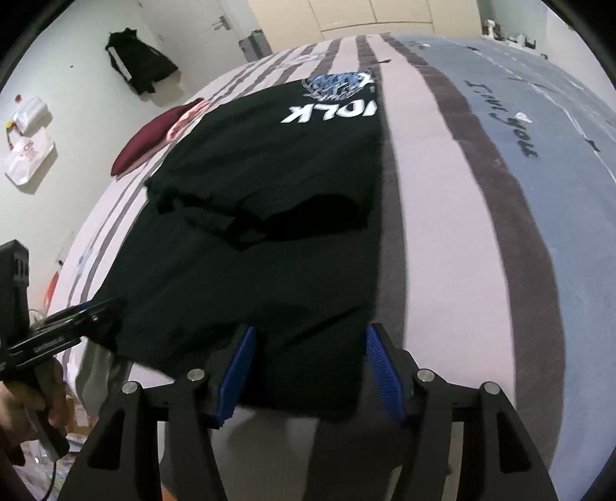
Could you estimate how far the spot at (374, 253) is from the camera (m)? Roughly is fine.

About 0.13 m.

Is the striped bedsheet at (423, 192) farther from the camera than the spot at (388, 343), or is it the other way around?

The striped bedsheet at (423, 192).

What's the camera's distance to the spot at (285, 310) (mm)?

About 122 mm.

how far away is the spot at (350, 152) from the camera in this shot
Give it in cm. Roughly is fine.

About 16 cm.

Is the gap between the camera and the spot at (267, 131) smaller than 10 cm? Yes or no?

No.

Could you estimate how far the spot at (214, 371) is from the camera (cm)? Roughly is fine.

About 8 cm.

